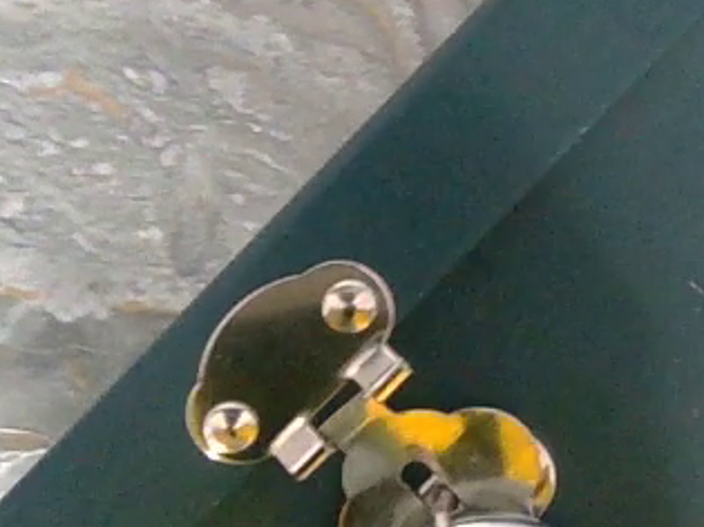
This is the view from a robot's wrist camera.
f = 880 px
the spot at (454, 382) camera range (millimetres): 87
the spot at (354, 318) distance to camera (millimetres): 81
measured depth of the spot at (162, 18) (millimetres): 209
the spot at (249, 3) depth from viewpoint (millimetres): 208
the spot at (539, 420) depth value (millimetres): 88
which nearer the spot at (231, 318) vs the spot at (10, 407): spot at (231, 318)
